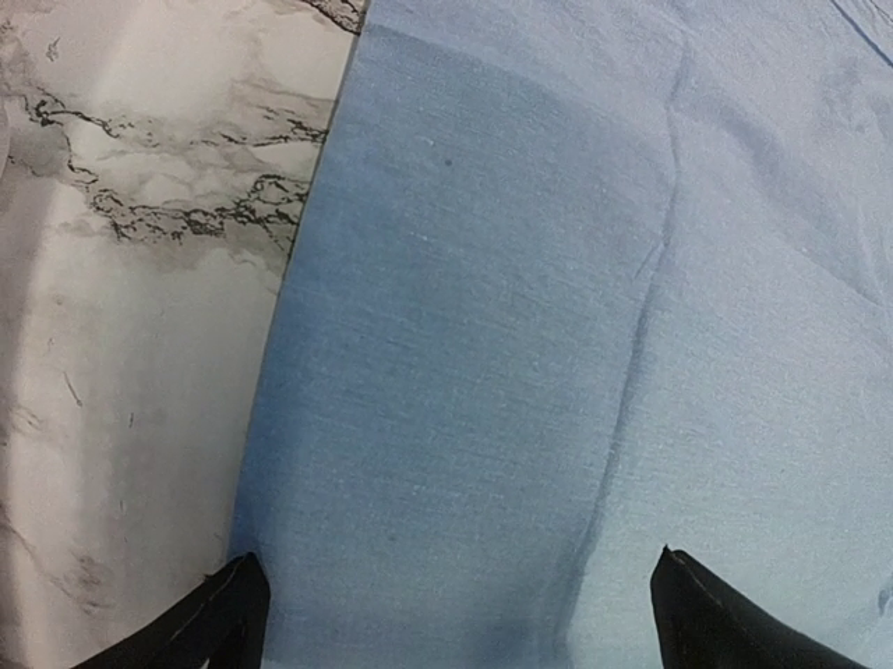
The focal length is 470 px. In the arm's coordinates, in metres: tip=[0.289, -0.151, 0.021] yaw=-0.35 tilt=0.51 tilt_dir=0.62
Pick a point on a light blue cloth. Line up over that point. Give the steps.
Light blue cloth: at (581, 335)
Where the gripper would land: (441, 559)
Error right in the image ≈ 0.039 m
Error up in the image ≈ 0.055 m
Image right, in the arm's axes = (cos(yaw), sin(yaw)) = (cos(-0.35), sin(-0.35)) = (0.939, -0.343)
Image up, in the arm's axes = (-sin(yaw), cos(yaw)) = (0.343, 0.939)
Move = error right × image right + error up × image up = 0.039 × (0.939, -0.343) + 0.055 × (0.343, 0.939) = (0.055, 0.038) m
Goal = tip + move = (0.289, -0.151) + (0.055, 0.038) = (0.344, -0.113) m
Length of the move = √(0.055² + 0.038²) = 0.067 m
Lined up before moving (within 0.02 m)? 0.067 ≥ 0.02, so no
